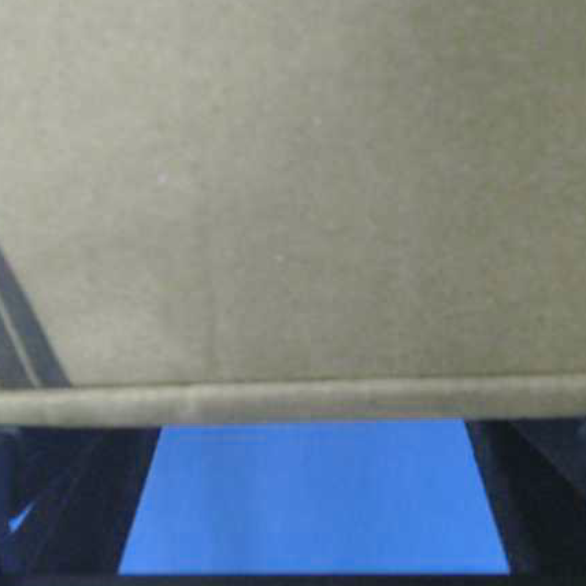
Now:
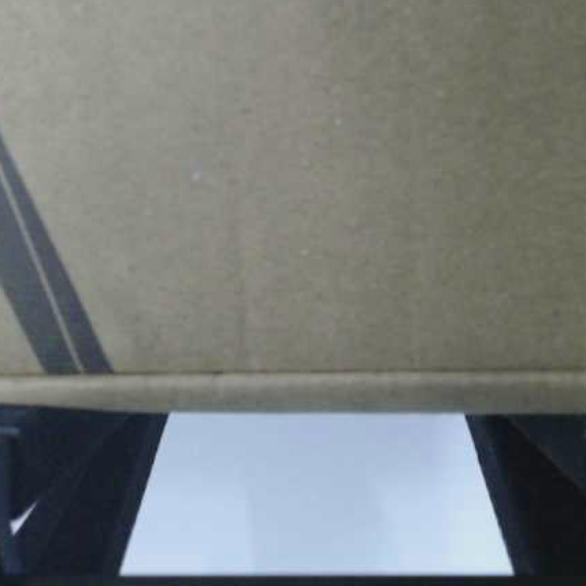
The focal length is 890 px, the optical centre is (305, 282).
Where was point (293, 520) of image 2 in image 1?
out of view
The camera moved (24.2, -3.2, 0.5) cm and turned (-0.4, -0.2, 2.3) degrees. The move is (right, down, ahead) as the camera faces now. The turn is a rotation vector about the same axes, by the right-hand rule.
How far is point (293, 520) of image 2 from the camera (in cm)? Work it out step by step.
Same point in image 1: out of view, so can't triangulate
Depth ~ 29.2 cm
